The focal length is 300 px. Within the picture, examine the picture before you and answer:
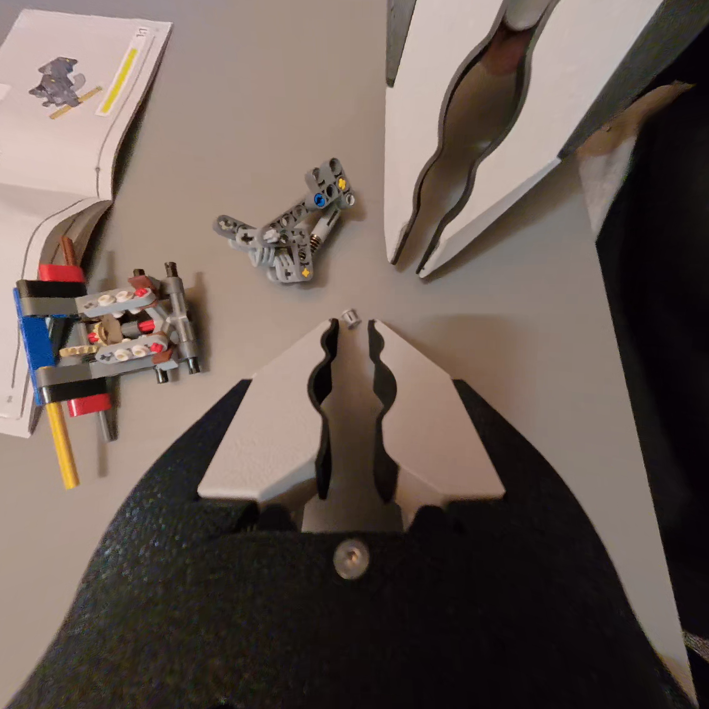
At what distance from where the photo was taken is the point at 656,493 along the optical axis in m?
0.159

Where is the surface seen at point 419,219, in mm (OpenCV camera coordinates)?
(37, -76, 168)

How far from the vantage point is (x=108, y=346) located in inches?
5.33

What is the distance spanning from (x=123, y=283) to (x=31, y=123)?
0.115 m

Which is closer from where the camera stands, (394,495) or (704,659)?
(394,495)

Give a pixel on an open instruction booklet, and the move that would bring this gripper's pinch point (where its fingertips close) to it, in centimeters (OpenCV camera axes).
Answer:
[57,115], offset (-17.6, -12.7, 2.4)

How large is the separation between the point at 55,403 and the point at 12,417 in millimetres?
43

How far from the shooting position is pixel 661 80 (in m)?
0.187

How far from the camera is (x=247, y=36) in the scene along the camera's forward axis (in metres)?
0.194

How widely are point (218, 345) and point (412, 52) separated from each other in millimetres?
143

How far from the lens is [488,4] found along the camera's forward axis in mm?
87

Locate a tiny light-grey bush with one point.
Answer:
[350,317]

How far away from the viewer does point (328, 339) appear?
0.401 ft

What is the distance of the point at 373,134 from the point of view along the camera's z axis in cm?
17.8

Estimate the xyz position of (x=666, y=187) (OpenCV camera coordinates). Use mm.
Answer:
(181, -97, 172)

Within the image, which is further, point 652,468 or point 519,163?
point 652,468

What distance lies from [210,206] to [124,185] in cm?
5.5

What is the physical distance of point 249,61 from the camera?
191mm

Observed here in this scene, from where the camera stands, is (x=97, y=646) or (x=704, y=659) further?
(x=704, y=659)

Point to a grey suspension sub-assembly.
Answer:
(286, 230)
